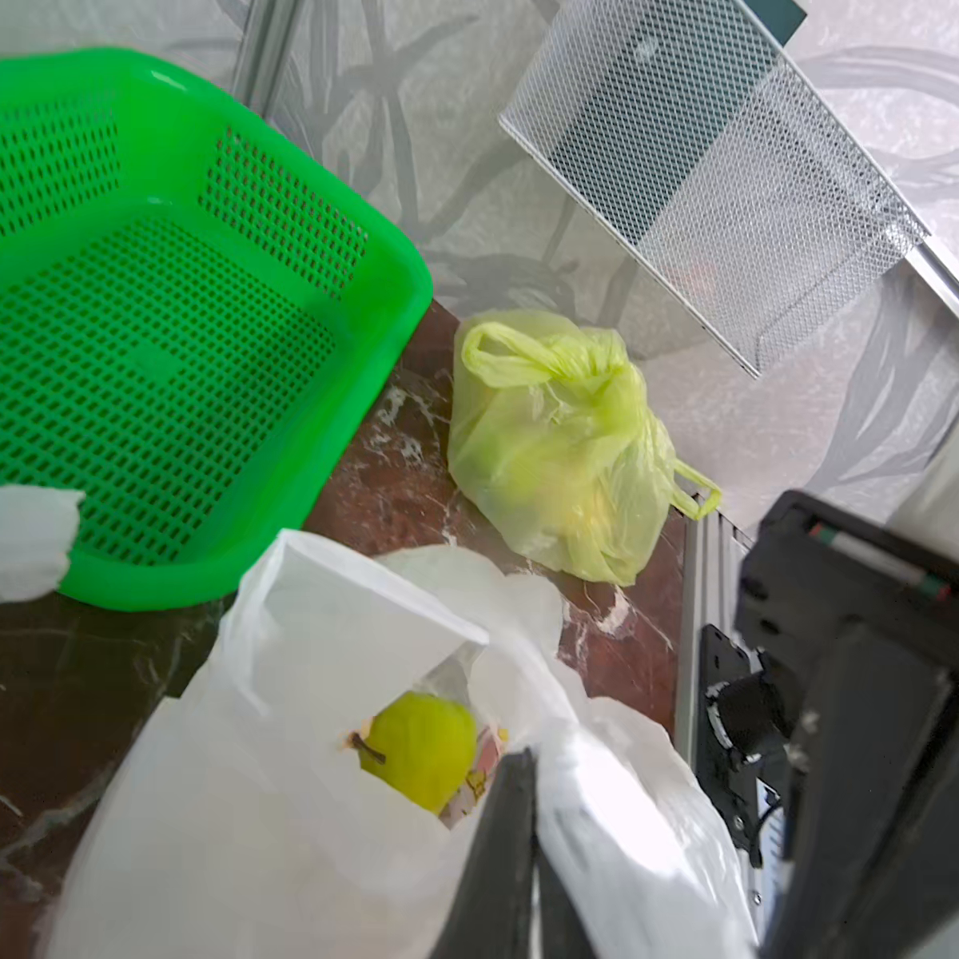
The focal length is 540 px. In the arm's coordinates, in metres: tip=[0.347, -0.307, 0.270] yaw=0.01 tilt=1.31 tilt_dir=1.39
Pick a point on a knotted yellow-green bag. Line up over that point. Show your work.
Knotted yellow-green bag: pixel (555, 448)
Spot straight below the gripper: (215, 943)
Gap right in the image ~ 0.131 m
Gap up in the image ~ 0.306 m
Image right, in the arm's axes = (cos(yaw), sin(yaw)) = (cos(0.01), sin(0.01)) = (1.000, 0.010)
Image up, in the arm's axes = (-sin(yaw), cos(yaw)) = (-0.010, 1.000)
Move = gap right * image right + gap up * image up = 0.131 * (1.000, 0.010) + 0.306 * (-0.010, 1.000) = (0.128, 0.307) m
Target = tip + move = (0.347, -0.307) + (0.128, 0.307) = (0.475, 0.000) m
Distance to move = sqrt(0.128**2 + 0.307**2) = 0.333 m
Already lined up (within 0.02 m)? 0.333 >= 0.02, so no
